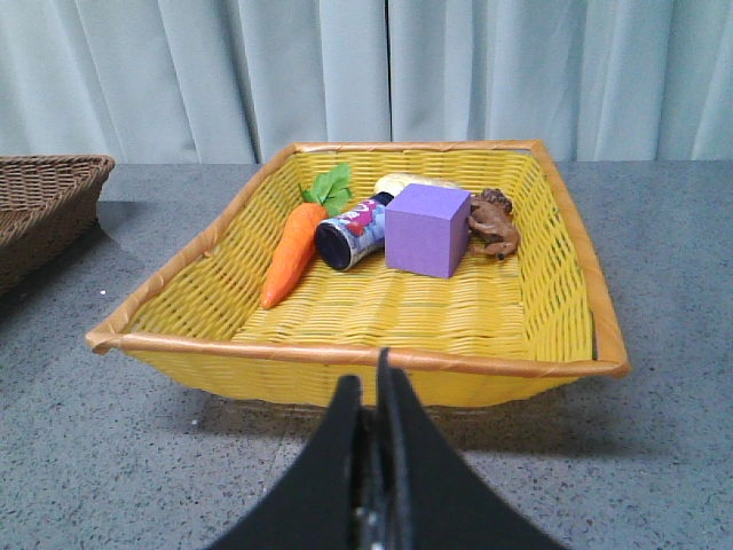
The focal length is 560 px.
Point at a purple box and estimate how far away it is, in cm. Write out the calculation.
Position in the image: (426, 229)
Endpoints: (423, 274), (430, 184)
Size in pixels = √((430 − 423)² + (274 − 184)²) = 90 px
Physical size ≈ 8.2 cm
Depth = focal length × physical size / size in pixels = 560 × 8.2 / 90 = 51.0 cm
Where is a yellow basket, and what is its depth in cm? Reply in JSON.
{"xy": [345, 359], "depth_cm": 29.4}
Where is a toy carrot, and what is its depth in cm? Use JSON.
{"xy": [291, 251], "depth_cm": 49.2}
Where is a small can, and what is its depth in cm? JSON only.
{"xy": [354, 229], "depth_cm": 49.5}
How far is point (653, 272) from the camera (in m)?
0.497
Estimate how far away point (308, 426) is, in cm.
36.0
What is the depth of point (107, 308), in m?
0.494
